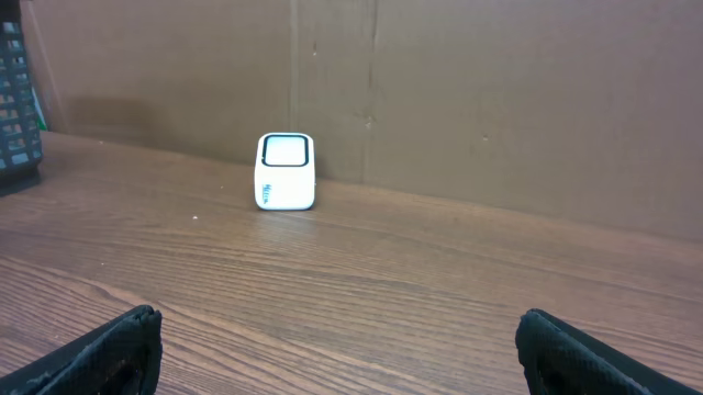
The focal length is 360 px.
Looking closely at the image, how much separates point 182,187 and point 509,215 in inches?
21.46

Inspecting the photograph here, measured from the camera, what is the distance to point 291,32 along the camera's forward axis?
59.5 centimetres

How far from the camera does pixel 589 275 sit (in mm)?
439

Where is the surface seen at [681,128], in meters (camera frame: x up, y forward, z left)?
(0.092, 0.485, -0.458)

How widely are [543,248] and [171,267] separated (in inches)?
18.92

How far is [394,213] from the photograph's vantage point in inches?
22.14

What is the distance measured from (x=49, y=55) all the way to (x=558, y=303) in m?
1.060

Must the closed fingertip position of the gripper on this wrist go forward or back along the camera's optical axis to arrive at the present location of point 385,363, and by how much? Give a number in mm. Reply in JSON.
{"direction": "forward", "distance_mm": 211}

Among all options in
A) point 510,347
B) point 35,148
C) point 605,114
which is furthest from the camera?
point 35,148

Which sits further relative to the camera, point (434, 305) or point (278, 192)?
point (278, 192)

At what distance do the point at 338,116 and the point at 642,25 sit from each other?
1.438ft

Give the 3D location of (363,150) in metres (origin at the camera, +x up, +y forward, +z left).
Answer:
(0.081, 0.638, -0.026)

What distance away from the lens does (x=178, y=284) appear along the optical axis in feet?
1.251

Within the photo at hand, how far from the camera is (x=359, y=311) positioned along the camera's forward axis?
1.188ft

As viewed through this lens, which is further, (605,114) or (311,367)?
(605,114)

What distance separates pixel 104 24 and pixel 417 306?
79.6 cm

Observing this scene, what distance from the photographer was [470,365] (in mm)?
308

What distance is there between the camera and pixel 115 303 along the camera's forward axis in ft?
1.152

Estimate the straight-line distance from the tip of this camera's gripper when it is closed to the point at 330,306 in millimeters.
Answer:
282

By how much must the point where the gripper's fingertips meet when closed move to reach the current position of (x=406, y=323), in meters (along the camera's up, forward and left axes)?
(-0.090, 0.255, -0.058)

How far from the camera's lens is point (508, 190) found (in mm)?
587

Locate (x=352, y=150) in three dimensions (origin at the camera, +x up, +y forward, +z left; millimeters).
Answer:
(81, 645, -7)

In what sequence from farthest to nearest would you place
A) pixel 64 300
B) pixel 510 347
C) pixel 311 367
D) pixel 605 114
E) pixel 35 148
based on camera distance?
1. pixel 35 148
2. pixel 605 114
3. pixel 64 300
4. pixel 510 347
5. pixel 311 367

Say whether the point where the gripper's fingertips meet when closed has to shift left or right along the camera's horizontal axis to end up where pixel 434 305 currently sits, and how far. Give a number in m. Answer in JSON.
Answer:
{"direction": "right", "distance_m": 0.091}

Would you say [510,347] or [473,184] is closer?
[510,347]

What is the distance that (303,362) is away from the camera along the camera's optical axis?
30.3 centimetres

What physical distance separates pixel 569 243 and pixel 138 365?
1.841 ft
